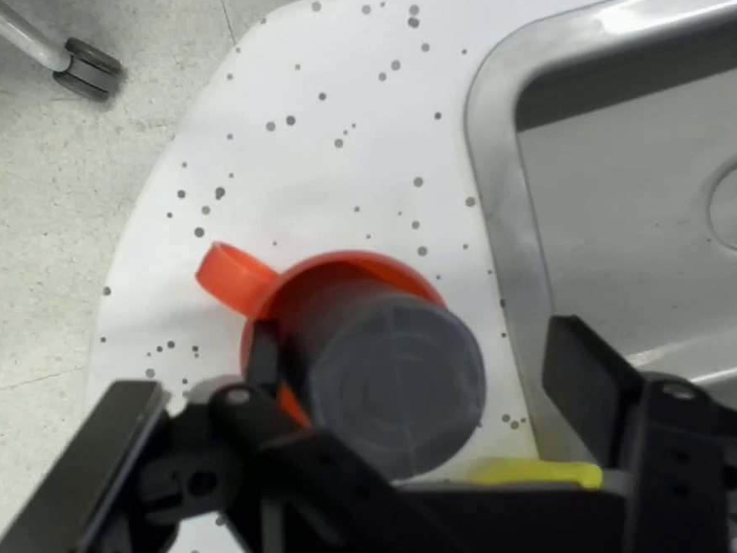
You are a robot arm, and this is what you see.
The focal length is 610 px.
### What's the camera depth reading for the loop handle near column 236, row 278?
7.6 inches

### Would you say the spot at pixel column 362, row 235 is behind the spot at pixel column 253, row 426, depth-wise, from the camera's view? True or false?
true

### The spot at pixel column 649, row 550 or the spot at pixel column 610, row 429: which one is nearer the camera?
the spot at pixel column 649, row 550

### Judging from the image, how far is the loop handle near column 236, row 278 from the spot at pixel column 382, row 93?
2.9 inches

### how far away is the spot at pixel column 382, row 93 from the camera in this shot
7.5 inches

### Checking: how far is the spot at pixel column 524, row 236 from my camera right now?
7.8 inches

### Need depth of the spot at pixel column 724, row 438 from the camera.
4.8 inches

